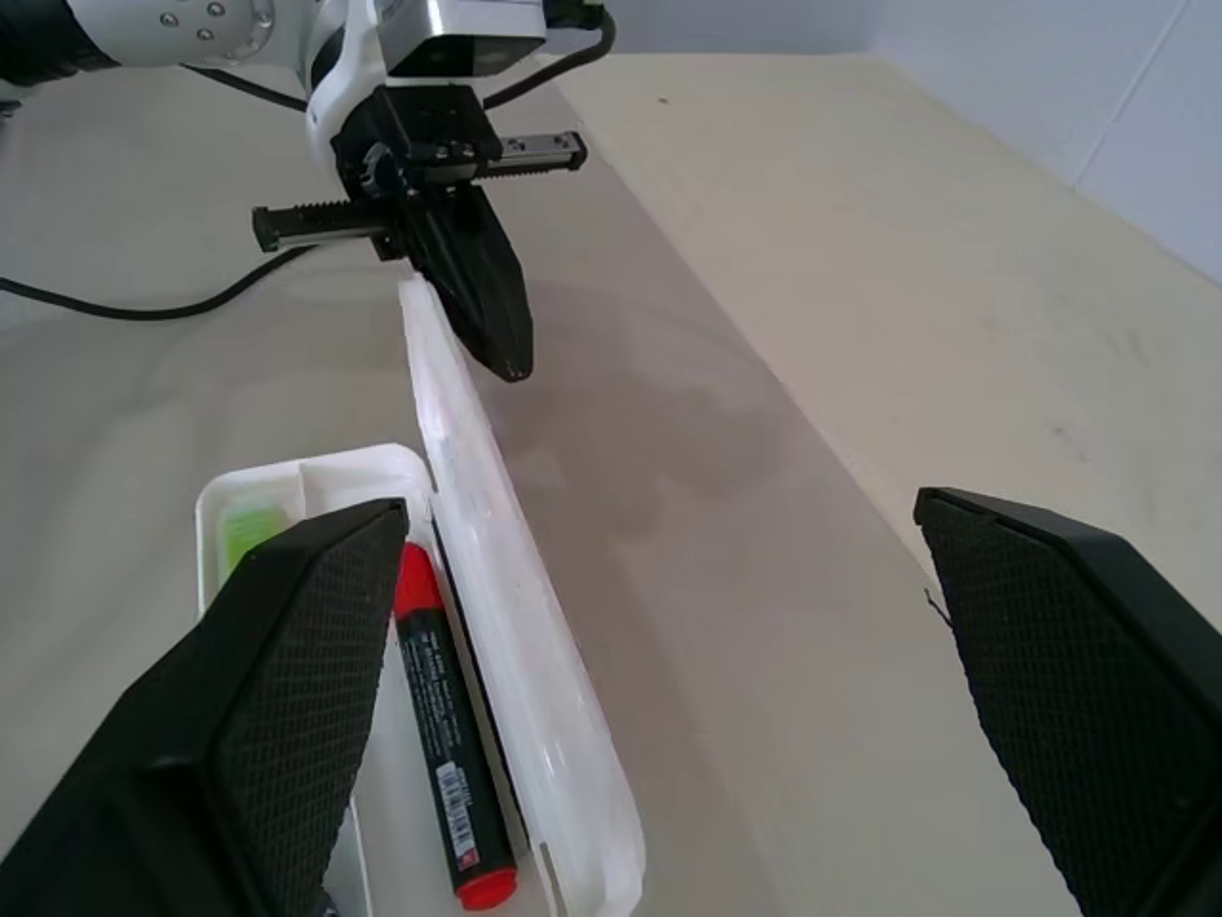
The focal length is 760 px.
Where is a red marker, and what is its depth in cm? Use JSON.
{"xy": [482, 864], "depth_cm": 20.3}
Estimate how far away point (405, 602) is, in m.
0.255
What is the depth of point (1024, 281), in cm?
48.9
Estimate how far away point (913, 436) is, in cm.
36.9
